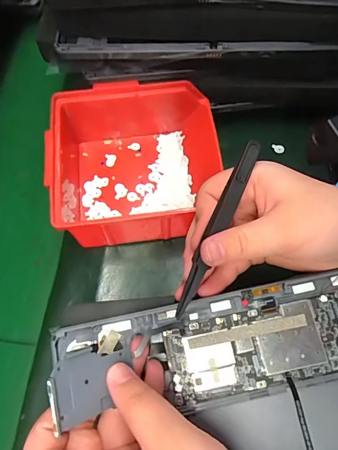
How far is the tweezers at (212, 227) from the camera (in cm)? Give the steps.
Edges: (257, 142), (175, 317)
Real span across the line of sight ≈ 11.6 cm
Span in pixels = √((257 − 175)² + (317 − 142)²) = 193 px
Focal length ≈ 350 px
Distance from the camera = focal length × real span / span in pixels = 350 × 11.6 / 193 = 21.0 cm
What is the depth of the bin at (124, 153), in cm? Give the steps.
Edges: (44, 163), (223, 164)
Real span across the line of sight ≈ 15.4 cm
Span in pixels = √((223 − 44)² + (164 − 163)²) = 179 px
Distance from the camera = focal length × real span / span in pixels = 350 × 15.4 / 179 = 30.1 cm
